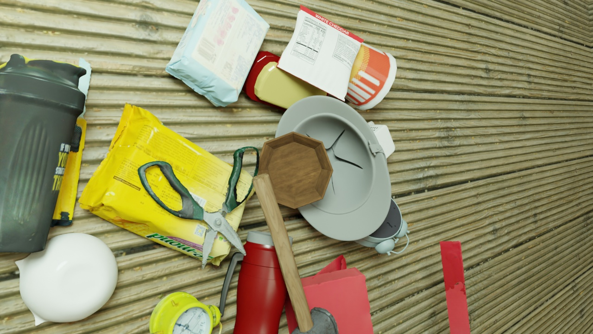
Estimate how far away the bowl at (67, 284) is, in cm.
53.9
